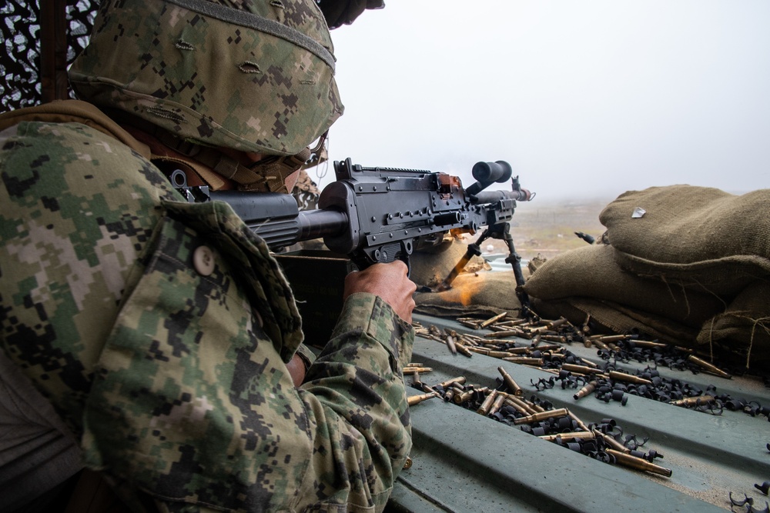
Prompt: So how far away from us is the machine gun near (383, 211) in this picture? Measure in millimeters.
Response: 906

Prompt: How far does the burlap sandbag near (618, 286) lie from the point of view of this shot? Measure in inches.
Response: 49.1

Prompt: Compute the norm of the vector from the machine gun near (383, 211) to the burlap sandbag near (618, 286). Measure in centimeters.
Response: 66.6

